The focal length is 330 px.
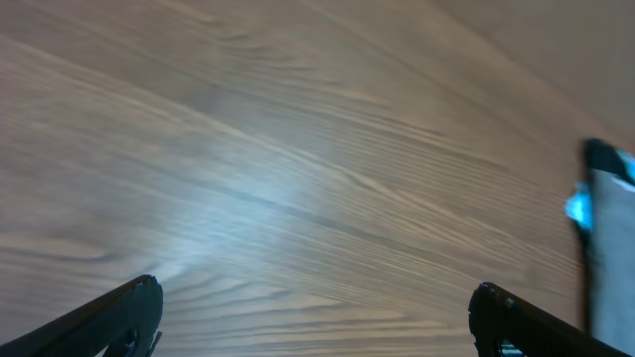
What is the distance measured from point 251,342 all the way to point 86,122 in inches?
10.70

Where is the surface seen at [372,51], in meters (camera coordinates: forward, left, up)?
(0.492, -0.084, 0.191)

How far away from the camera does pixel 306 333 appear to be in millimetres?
365

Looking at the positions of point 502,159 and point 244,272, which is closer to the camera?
point 244,272

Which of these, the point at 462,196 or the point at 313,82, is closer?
the point at 313,82

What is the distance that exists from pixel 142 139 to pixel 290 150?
16.0cm

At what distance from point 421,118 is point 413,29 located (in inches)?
6.18

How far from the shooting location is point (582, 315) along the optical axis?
60.1cm

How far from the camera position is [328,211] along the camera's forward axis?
0.406m

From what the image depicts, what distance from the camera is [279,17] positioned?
428 mm

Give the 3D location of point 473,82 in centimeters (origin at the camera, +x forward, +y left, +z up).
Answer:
(58.8, -28.2, 17.3)

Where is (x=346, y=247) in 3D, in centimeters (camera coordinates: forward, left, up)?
(40.8, -3.6, -8.7)

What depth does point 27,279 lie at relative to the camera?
0.884 ft

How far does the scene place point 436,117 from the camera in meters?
0.527

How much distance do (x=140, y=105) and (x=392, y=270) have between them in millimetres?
358

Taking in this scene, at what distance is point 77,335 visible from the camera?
0.207 feet

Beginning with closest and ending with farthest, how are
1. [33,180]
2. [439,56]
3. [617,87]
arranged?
[33,180], [439,56], [617,87]

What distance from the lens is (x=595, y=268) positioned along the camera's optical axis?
60.6cm

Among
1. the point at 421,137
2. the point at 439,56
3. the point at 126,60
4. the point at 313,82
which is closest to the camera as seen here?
the point at 126,60

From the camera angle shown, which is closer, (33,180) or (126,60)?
(33,180)

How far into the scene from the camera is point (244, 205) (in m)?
0.361

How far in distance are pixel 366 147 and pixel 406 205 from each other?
0.101 m

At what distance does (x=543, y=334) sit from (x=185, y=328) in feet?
1.058
